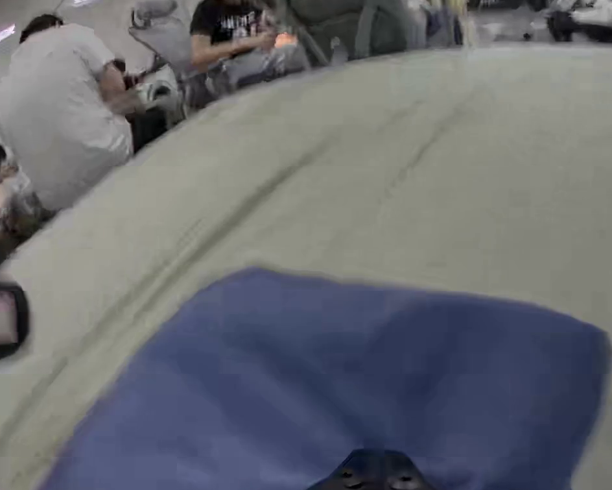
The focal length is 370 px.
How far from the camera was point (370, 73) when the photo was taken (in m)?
0.755

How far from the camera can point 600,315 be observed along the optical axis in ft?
0.454

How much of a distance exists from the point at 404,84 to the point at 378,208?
409mm

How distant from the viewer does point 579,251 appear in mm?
174

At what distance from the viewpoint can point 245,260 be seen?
300 mm

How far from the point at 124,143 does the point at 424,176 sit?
1238 millimetres

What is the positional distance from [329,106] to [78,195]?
1006 millimetres

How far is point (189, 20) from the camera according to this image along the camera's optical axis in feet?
5.548

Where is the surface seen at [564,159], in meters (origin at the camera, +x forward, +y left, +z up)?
(0.251, -0.210, 0.078)

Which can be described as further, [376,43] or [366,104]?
[376,43]

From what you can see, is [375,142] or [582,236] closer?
[582,236]

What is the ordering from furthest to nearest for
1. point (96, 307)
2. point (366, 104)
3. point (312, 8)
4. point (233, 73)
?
point (233, 73) > point (312, 8) > point (366, 104) > point (96, 307)

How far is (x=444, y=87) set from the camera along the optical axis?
505mm

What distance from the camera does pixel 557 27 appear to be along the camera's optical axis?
2.373 meters

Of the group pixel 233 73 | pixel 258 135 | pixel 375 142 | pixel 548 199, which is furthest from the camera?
pixel 233 73

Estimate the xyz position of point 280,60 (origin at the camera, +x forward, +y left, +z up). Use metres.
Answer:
(1.439, 0.133, 0.764)

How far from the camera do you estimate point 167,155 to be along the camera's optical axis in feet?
2.770

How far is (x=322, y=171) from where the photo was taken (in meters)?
0.388

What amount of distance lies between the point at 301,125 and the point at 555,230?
1.472ft

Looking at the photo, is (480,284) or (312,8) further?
(312,8)

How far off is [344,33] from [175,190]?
31.90 inches

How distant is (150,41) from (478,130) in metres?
1.796

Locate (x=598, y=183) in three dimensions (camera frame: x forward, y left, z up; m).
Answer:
(0.214, -0.212, 0.054)
